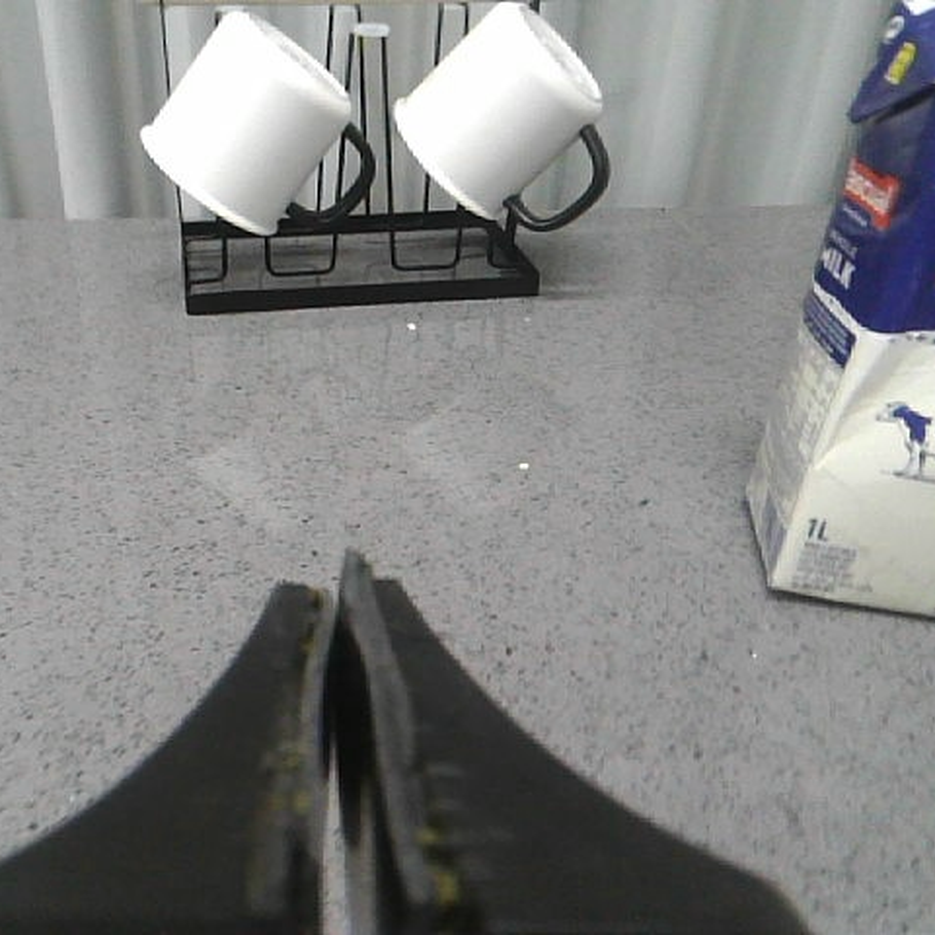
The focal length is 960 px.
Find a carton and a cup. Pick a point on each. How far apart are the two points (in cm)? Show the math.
Carton: at (850, 486), depth ≈ 33.2 cm
Cup: at (254, 115), depth ≈ 49.4 cm
Gap in the image plane ≈ 28.2 cm
Depth gap = 49.4 − 33.2 = 16.2 cm
Straight-line distance = √(gap in the image plane² + depth gap²) = √(28.2² + 16.2²) = 32.5 cm
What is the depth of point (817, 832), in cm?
28.1
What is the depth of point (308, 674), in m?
0.089
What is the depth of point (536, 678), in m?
0.331
